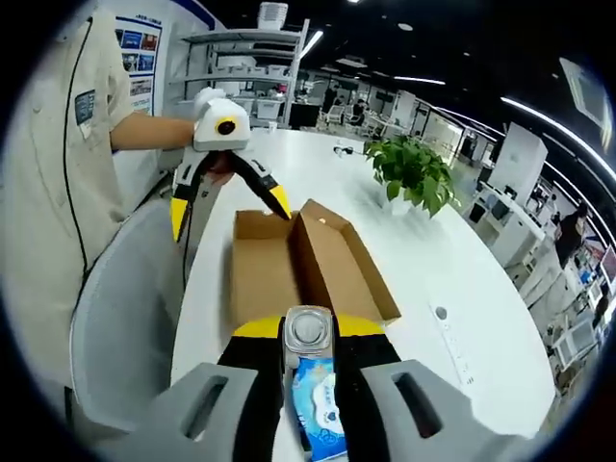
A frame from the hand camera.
- The open shoe box at (289, 265) — depth?
- 457 millimetres.
- Roughly how far is the open shoe box at (289, 265) from the upright tube at (308, 332) in the actual scene?
- 355 millimetres.
- I'd like the distance from the camera to the upright tube at (308, 332).
- 106 millimetres.
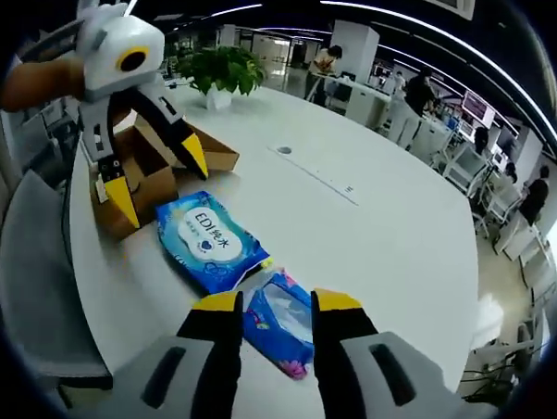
- The EDI pack at (207, 239) — depth?
- 260 millimetres.
- Roughly how far is the open cardboard shoe box at (151, 168) from the EDI pack at (207, 239) in the actual scene?
- 256 millimetres.
- I'd like the distance from the camera to the open cardboard shoe box at (151, 168).
- 367 millimetres.
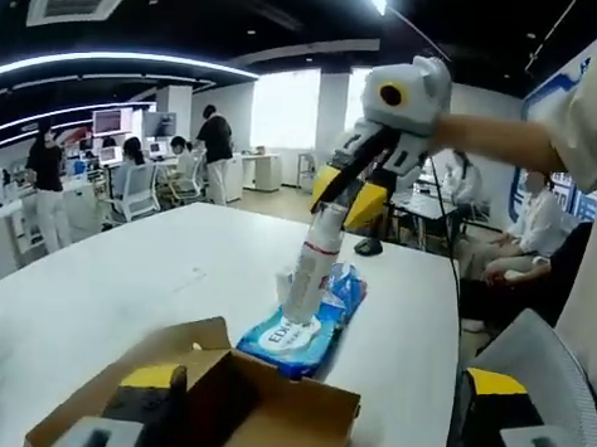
- The point at (496, 214) — depth?
- 3318 millimetres.
- Roughly how far is the point at (192, 121) from the white table at (149, 267) in the actual scene?
- 6218 millimetres.
- I'd like the distance from the camera to the point at (192, 121).
- 5793 millimetres.
